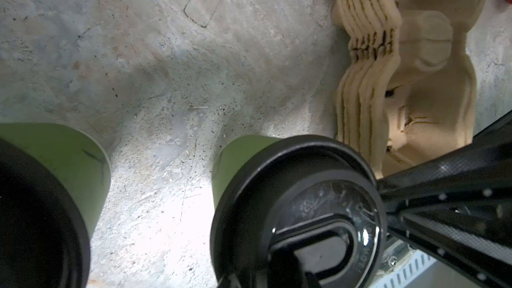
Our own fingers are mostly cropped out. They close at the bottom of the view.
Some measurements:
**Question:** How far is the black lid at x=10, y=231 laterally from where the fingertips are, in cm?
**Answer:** left 7.1 cm

